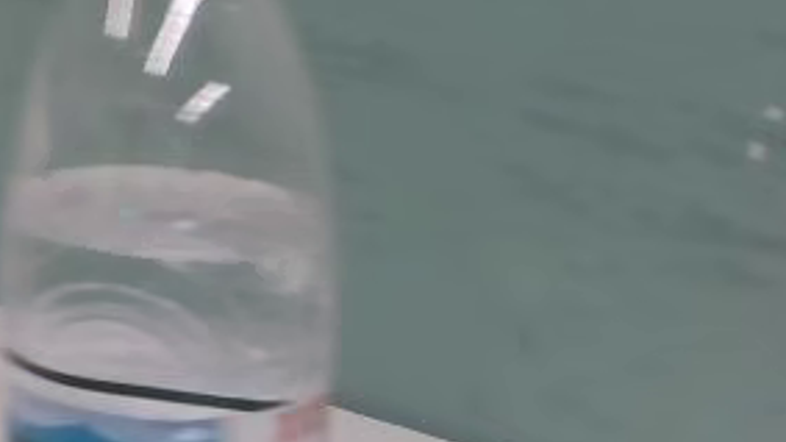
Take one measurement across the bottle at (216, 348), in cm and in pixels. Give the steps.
Actual span ≈ 6.0 cm
Edge pixels: (6, 348), (331, 348)
Span in the image = 331 - 6 = 325 px
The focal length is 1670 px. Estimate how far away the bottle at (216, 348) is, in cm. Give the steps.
Depth = focal length · actual span / span in the image = 1670 · 6.0 / 325 = 30.8 cm
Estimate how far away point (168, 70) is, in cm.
29.6
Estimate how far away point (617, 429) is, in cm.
59.9
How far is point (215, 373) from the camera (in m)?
0.298
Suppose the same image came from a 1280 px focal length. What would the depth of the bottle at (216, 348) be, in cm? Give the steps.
Depth = focal length · actual span / span in the image = 1280 · 6.0 / 325 = 23.6 cm
